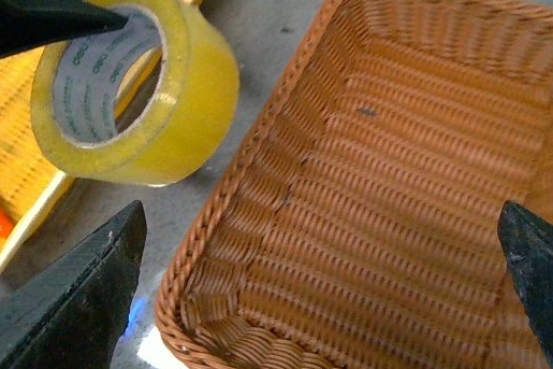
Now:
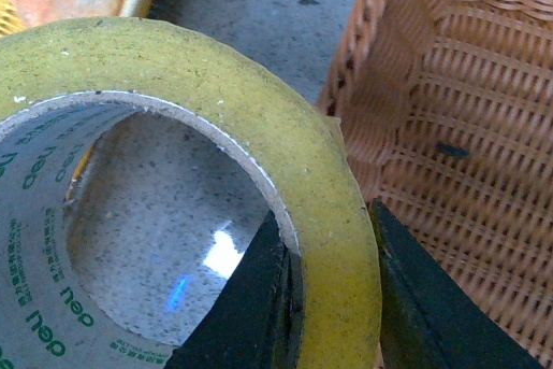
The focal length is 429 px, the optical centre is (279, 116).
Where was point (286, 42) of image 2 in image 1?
[271, 52]
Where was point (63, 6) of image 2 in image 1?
hidden
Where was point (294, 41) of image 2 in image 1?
[276, 52]
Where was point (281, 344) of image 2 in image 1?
on the gripper
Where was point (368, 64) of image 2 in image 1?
[320, 47]
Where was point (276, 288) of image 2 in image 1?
on the gripper
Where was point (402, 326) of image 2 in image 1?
on the gripper
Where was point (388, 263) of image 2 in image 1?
on the gripper
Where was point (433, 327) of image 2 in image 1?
on the gripper
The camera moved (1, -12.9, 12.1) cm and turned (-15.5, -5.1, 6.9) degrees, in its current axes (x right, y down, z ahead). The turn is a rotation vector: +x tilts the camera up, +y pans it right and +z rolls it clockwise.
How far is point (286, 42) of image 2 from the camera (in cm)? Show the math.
Match in image 1: (271, 52)
Lens distortion: small
Without the rotation = (271, 52) rotated by (15.5, 5.1, -6.9) degrees = (295, -76)
Shift in y = -76 - 42 = -118 px
Pixels from centre = -76 - 116 = -192 px
Depth = (focal length * move down - pixels from centre * move ahead) / shift = (429 * (-12.9) - (-192) * 12.1) / (-118) = (-5534.1 - (-2323.2)) / (-118) = -3210.9 / (-118) = 27.2 cm
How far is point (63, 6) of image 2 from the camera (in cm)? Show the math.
Match in image 1: hidden, so can't triangulate
Estimated depth ~ 23.9 cm
